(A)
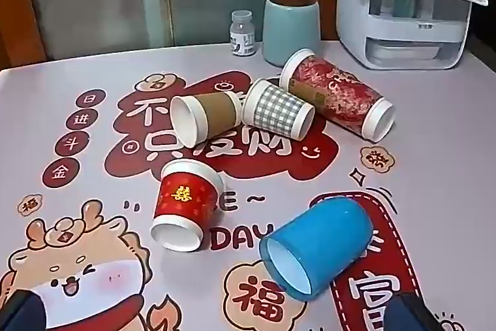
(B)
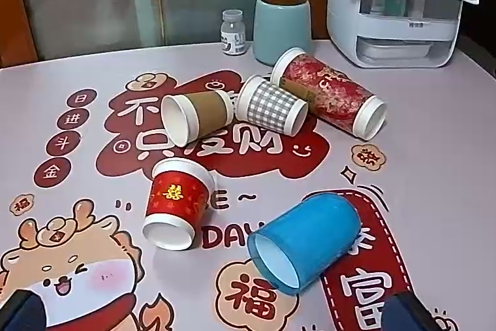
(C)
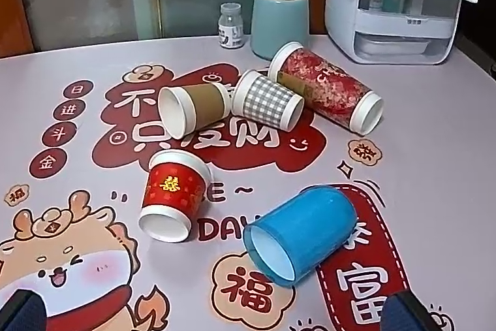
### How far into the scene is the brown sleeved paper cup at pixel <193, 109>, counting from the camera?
About 53.2 cm

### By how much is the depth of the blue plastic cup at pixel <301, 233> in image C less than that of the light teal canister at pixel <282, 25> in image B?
32.3 cm

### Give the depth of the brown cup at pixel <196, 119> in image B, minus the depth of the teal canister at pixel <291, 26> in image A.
-14.1 cm

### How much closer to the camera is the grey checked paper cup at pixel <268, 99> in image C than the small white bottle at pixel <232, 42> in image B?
23.1 cm

